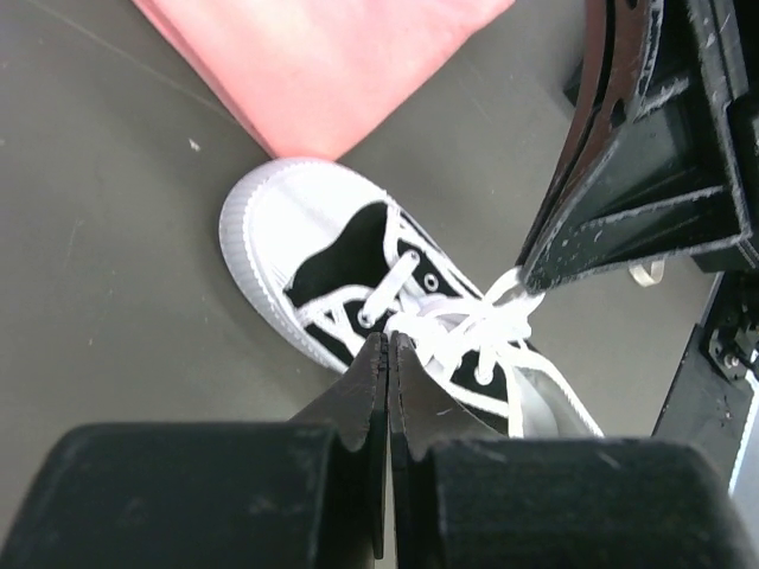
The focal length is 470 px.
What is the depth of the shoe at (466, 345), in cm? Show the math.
Actual span ≈ 21.9 cm
Endpoints: (226, 201), (596, 424)
Span in the image = √((596 − 226)² + (424 − 201)²) = 432 px
Depth = focal length × actual span ÷ span in the image = 470 × 21.9 ÷ 432 = 23.8 cm
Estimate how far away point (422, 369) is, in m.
0.11
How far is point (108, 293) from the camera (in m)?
0.21
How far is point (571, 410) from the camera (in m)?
0.25
